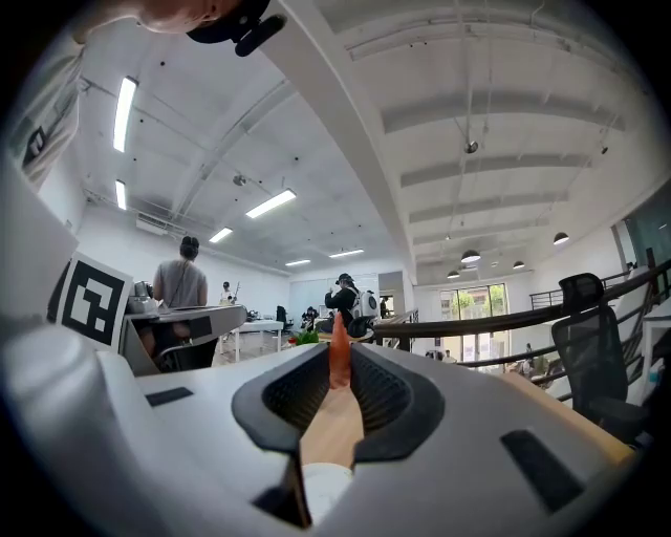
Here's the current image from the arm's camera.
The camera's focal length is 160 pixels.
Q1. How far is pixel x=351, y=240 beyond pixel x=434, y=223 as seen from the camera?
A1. About 1.59 metres further away.

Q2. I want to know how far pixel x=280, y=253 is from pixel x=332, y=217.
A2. The distance is about 3.31 metres.

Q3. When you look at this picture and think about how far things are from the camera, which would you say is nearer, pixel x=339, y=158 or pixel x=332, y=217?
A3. Closer: pixel x=339, y=158

